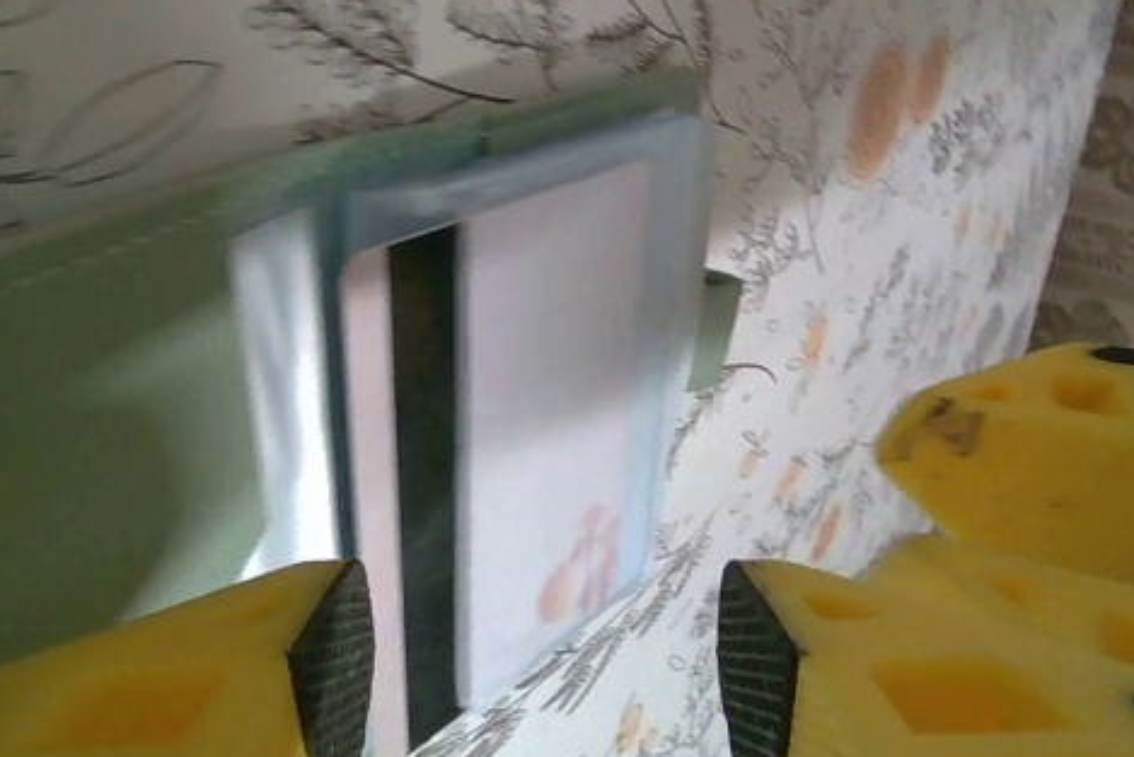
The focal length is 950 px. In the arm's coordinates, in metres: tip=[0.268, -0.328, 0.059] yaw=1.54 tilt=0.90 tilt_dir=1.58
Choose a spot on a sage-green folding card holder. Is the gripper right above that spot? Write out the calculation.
Sage-green folding card holder: at (1, 441)
Going straight down, the gripper lands at: (306, 466)
Error right in the picture ≈ -0.031 m
Error up in the picture ≈ 0.019 m
Picture right, in the arm's axes = (cos(yaw), sin(yaw)) = (cos(1.54), sin(1.54)) = (0.031, 1.000)
Picture up, in the arm's axes = (-sin(yaw), cos(yaw)) = (-1.000, 0.031)
Move = error right × picture right + error up × picture up = -0.031 × (0.031, 1.000) + 0.019 × (-1.000, 0.031) = (-0.020, -0.030) m
New position = tip + move = (0.268, -0.328) + (-0.020, -0.030) = (0.248, -0.358) m
Length of the move = √((-0.020)² + (-0.030)²) = 0.036 m
Lined up (within 0.02 m)? 0.036 ≥ 0.02, so no
